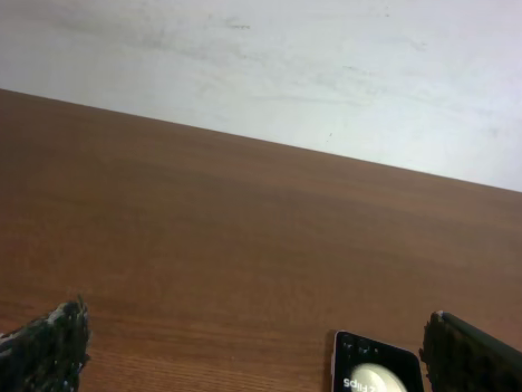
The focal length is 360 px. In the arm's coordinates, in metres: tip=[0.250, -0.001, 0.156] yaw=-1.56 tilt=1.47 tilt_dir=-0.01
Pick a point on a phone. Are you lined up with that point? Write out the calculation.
Phone: pixel (375, 367)
Going straight down, the gripper lands: below the picture
Error right in the picture ≈ 0.122 m
Error up in the picture ≈ 0.109 m
Picture right, in the arm's axes = (cos(yaw), sin(yaw)) = (cos(-1.56), sin(-1.56)) = (0.011, -1.000)
Picture up, in the arm's axes = (-sin(yaw), cos(yaw)) = (1.000, 0.011)
Move = error right × picture right + error up × picture up = 0.122 × (0.011, -1.000) + 0.109 × (1.000, 0.011) = (0.110, -0.121) m
New position = tip + move = (0.250, -0.001) + (0.110, -0.121) = (0.360, -0.122) m
Length of the move = √(0.110² + (-0.121)²) = 0.164 m
Lined up (within 0.02 m)? 0.164 ≥ 0.02, so no
